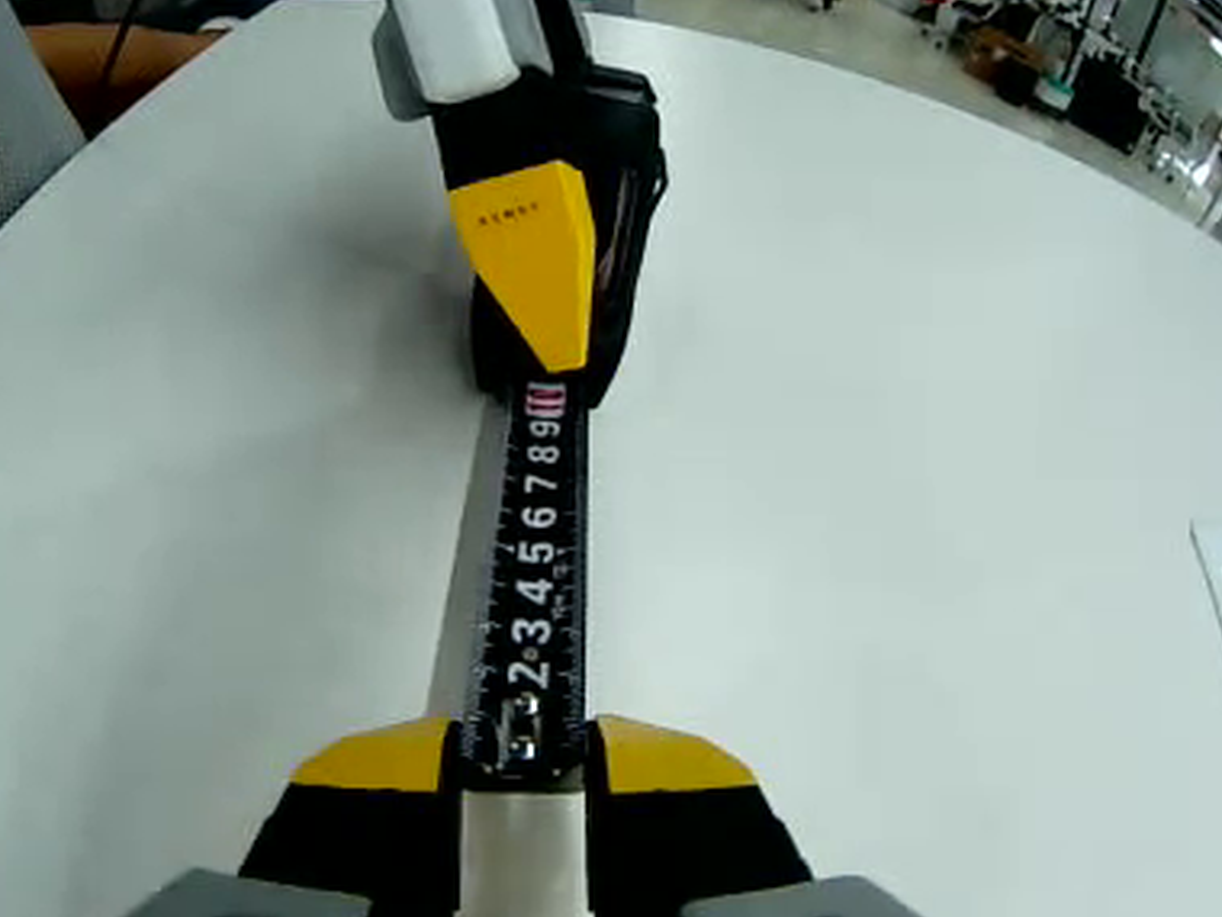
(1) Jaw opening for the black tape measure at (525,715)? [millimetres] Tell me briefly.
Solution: For the black tape measure at (525,715), the width is 21 mm.
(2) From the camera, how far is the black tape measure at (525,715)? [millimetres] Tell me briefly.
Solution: The distance from the camera to the black tape measure at (525,715) is 120 mm.
